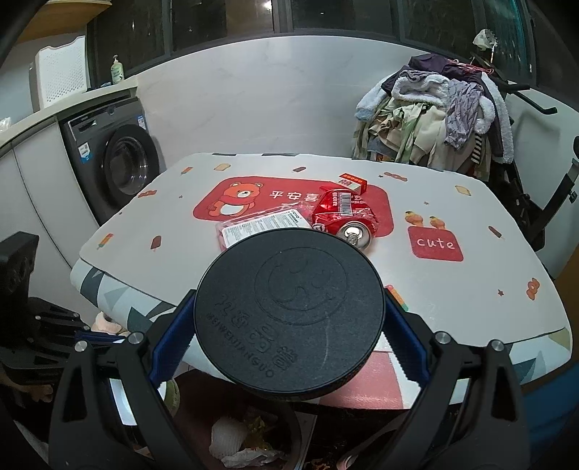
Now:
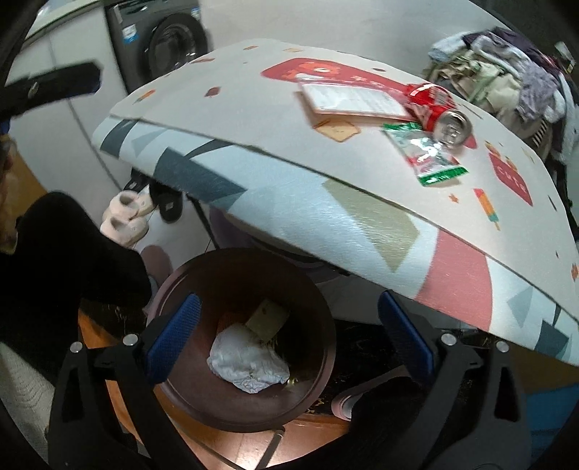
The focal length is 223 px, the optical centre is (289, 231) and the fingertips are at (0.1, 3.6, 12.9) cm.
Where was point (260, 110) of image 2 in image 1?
[191, 265]
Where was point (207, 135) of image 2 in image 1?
[156, 297]
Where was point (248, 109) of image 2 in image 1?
[182, 266]
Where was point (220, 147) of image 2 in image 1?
[167, 309]
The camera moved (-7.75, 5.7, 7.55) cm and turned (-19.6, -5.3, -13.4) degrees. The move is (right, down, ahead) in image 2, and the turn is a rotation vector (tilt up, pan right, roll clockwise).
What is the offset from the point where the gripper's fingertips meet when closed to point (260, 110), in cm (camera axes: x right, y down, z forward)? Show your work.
In image 1: (191, 265)
Lens distortion: too large to triangulate
Depth by eye: about 23.6 cm
Right of the camera: about -3.5 cm
Down from the camera: about -14.5 cm
From the fingertips = (right, down, depth) - fingertips = (-3.5, -14.5, 23.6) - (0.1, 3.6, 12.9) = (-3.6, -18.1, 10.7) cm
Between the fingers? no
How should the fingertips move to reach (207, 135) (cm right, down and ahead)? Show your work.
In image 1: (156, 297)
Lens distortion: too large to triangulate
Depth by eye: about 21.1 cm
Right of the camera: about -8.8 cm
Down from the camera: about -10.3 cm
From the fingertips = (right, down, depth) - fingertips = (-8.8, -10.3, 21.1) - (0.1, 3.6, 12.9) = (-8.9, -13.9, 8.2) cm
Between the fingers? no
